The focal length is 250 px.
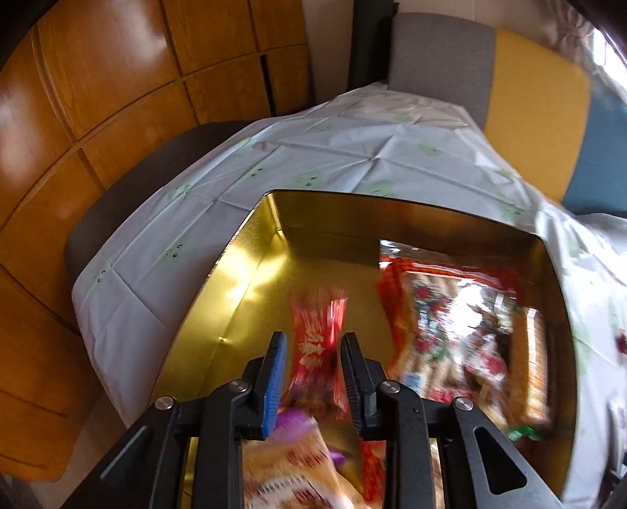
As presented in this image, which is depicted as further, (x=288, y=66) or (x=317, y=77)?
(x=317, y=77)

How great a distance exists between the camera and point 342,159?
33.9cm

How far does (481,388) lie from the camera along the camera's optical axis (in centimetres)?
11.2

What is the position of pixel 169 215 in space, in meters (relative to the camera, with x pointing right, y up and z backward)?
(-0.211, 0.061, -0.317)

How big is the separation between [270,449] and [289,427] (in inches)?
0.64

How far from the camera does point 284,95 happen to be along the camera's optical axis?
975 millimetres

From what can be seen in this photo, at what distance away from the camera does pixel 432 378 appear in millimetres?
127

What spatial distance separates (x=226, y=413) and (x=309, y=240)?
196 millimetres

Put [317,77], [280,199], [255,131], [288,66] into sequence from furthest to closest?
1. [317,77]
2. [288,66]
3. [255,131]
4. [280,199]

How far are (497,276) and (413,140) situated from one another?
0.287 meters

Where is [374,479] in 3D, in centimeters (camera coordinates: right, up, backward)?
(3.7, -13.3, -9.8)

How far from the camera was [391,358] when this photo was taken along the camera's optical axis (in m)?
0.161

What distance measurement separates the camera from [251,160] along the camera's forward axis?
37.7 cm

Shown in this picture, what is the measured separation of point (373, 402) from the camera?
68 millimetres

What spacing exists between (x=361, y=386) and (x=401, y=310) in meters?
0.104

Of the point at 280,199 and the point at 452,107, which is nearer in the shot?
the point at 280,199

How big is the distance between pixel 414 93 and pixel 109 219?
3.150 feet

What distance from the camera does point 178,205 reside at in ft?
1.078

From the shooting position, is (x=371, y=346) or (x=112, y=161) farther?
(x=112, y=161)

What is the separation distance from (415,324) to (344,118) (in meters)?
0.454

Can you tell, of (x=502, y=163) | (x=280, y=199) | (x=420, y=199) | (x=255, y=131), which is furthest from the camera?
(x=255, y=131)

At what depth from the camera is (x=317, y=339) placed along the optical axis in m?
0.110

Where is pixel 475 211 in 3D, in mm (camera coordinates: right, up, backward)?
(193, 55, -247)
